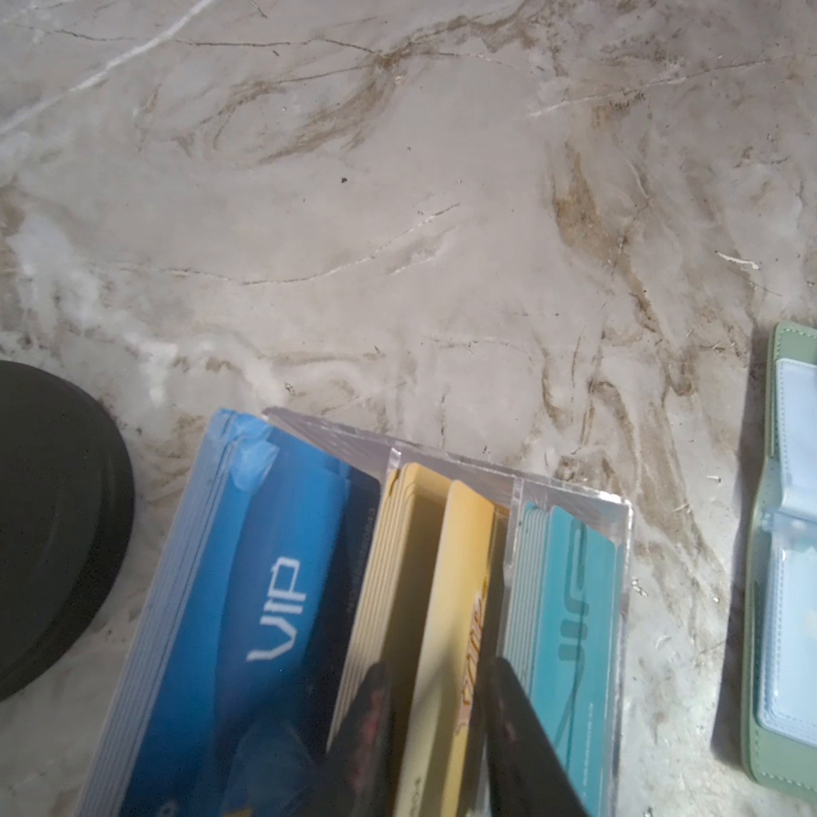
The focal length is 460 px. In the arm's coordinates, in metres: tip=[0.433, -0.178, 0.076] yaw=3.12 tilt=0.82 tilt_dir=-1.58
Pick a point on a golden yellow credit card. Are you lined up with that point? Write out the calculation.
Golden yellow credit card: at (450, 601)
Where the gripper would land, going straight down: (433, 694)
Error right in the image ≈ 0.005 m
Error up in the image ≈ 0.017 m
Image right, in the arm's axes = (cos(yaw), sin(yaw)) = (cos(3.12), sin(3.12)) = (-1.000, 0.022)
Image up, in the arm's axes = (-sin(yaw), cos(yaw)) = (-0.022, -1.000)
Move = error right * image right + error up * image up = 0.005 * (-1.000, 0.022) + 0.017 * (-0.022, -1.000) = (-0.005, -0.017) m
Goal = tip + move = (0.433, -0.178) + (-0.005, -0.017) = (0.428, -0.195) m
Length of the move = sqrt((-0.005)^2 + (-0.017)^2) = 0.018 m
Lined up (within 0.02 m)? 0.018 < 0.02, so yes
